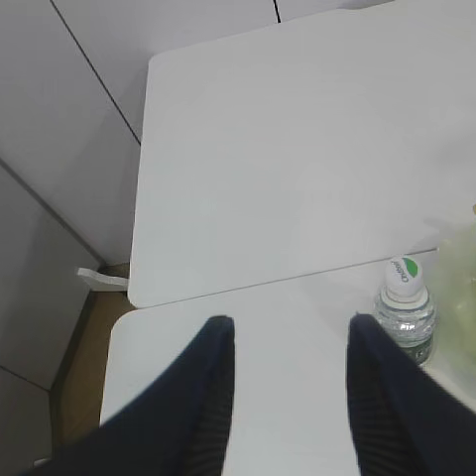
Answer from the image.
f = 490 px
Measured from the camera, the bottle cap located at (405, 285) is 0.410 meters away.
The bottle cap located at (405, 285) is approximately 0.029 meters in width.
